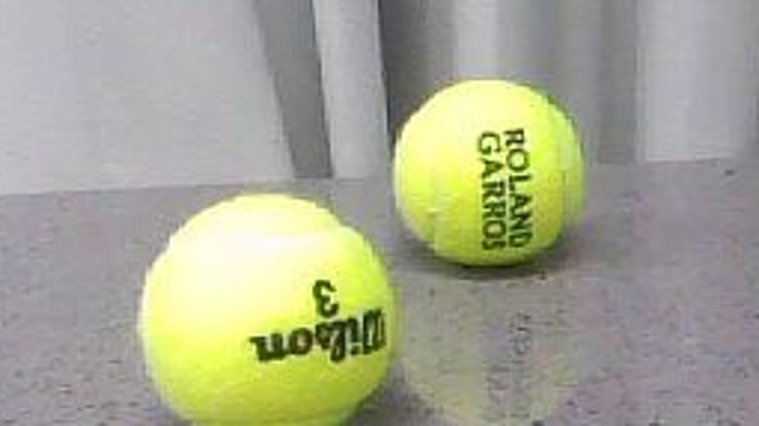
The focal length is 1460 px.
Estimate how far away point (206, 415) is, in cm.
37.9
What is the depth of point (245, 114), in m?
0.663
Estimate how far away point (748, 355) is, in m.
0.443
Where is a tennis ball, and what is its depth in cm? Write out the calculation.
Pixel: (266, 317)
Edge pixels: (190, 424), (340, 224)
Span in pixels = √((340 − 190)² + (424 − 224)²) = 250 px
Physical span ≈ 6.6 cm
Depth = focal length × physical span ÷ span in pixels = 1460 × 6.6 ÷ 250 = 38.5 cm
